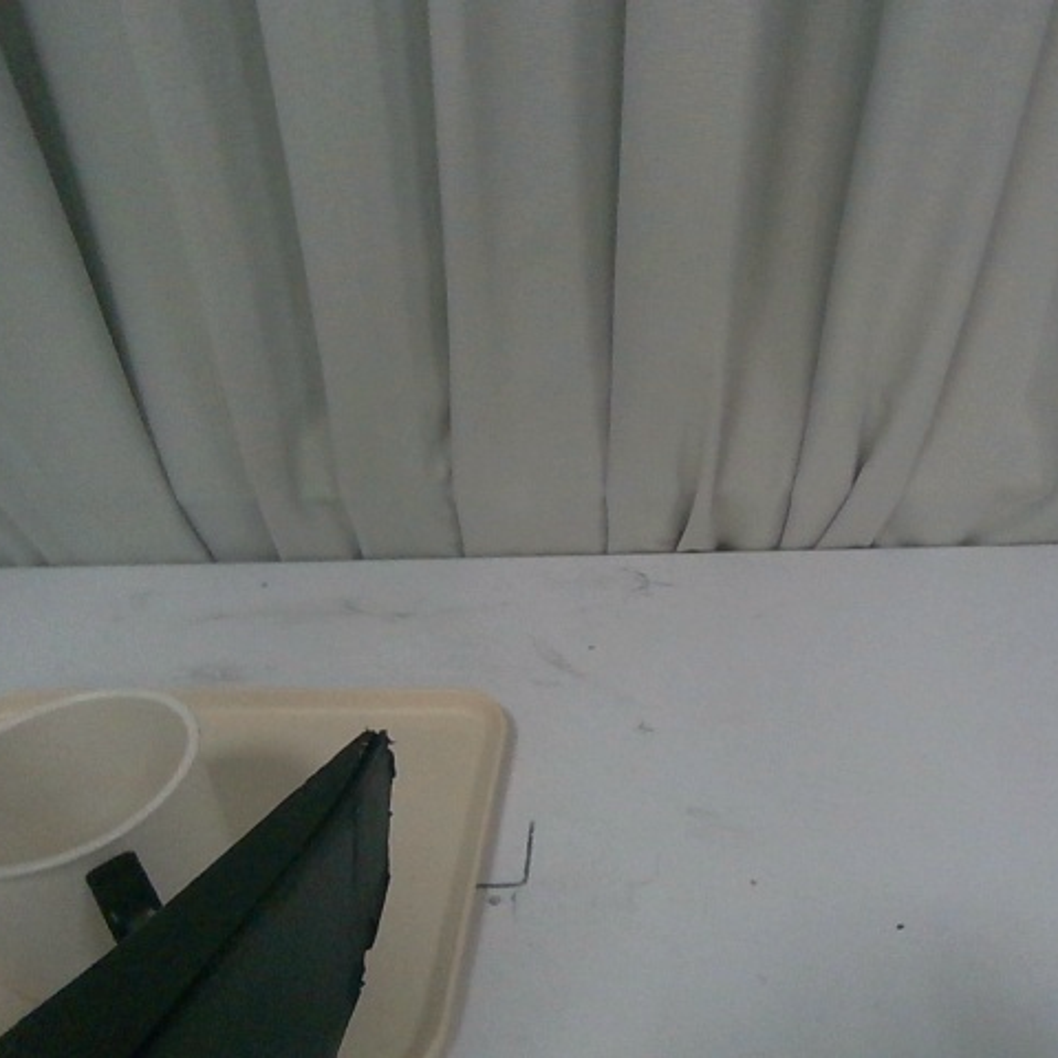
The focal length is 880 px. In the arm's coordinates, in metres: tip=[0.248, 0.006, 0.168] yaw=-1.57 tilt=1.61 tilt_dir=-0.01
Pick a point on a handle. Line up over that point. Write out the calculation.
Handle: pixel (124, 895)
Spot straight below the gripper: below the image
Error right in the image ≈ -0.188 m
Error up in the image ≈ 0.129 m
Image right, in the arm's axes = (cos(yaw), sin(yaw)) = (cos(-1.57), sin(-1.57)) = (0.001, -1.000)
Image up, in the arm's axes = (-sin(yaw), cos(yaw)) = (1.000, 0.001)
Move = error right × image right + error up × image up = -0.188 × (0.001, -1.000) + 0.129 × (1.000, 0.001) = (0.129, 0.188) m
Target = tip + move = (0.248, 0.006) + (0.129, 0.188) = (0.377, 0.194) m
Length of the move = √(0.129² + 0.188²) = 0.228 m
Lined up before moving (within 0.02 m)? 0.228 ≥ 0.02, so no
